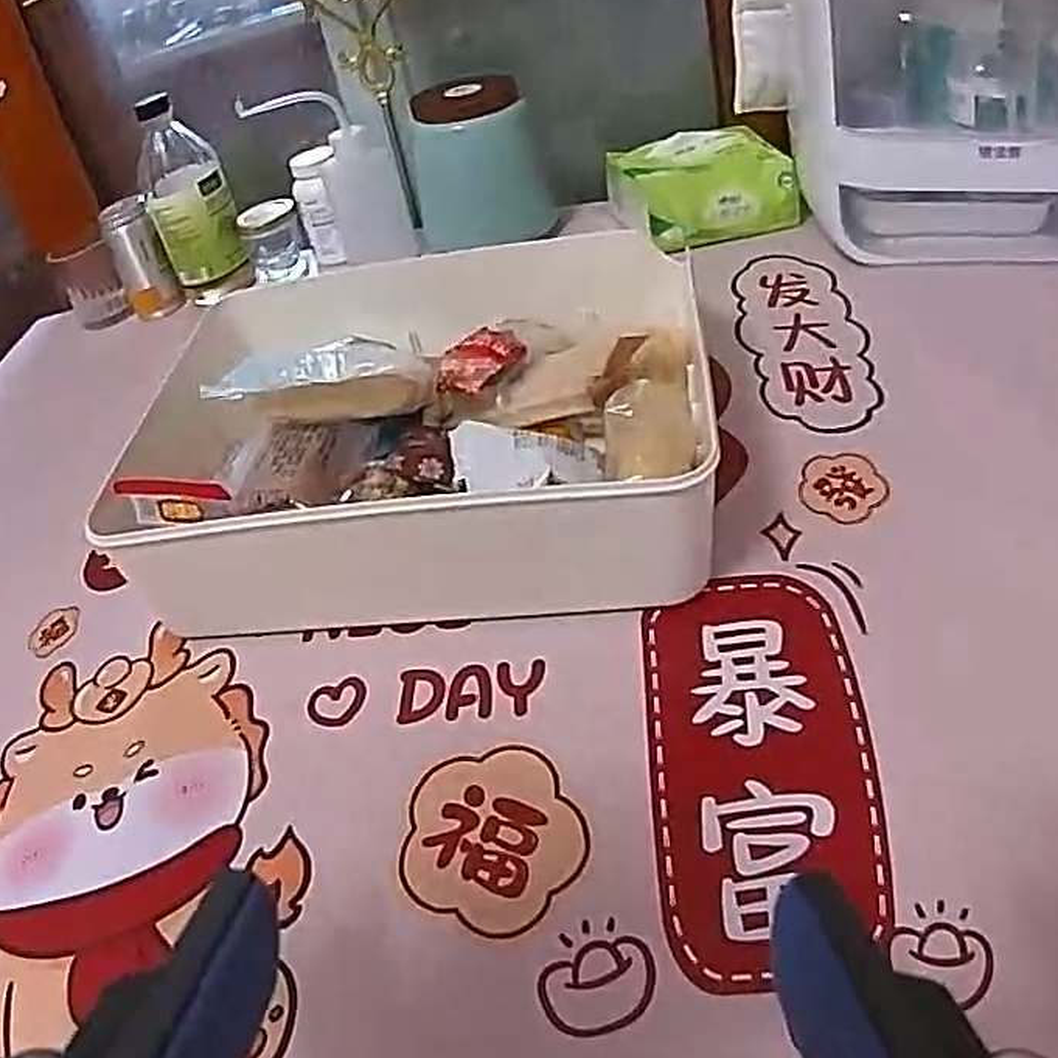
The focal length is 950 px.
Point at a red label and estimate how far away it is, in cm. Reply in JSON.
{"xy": [766, 785], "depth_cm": 38.6}
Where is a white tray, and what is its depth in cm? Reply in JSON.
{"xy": [628, 546], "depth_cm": 42.0}
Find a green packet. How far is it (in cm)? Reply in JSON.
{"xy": [689, 188], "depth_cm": 65.4}
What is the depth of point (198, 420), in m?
0.560
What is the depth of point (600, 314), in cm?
58.6
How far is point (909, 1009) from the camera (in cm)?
9.0
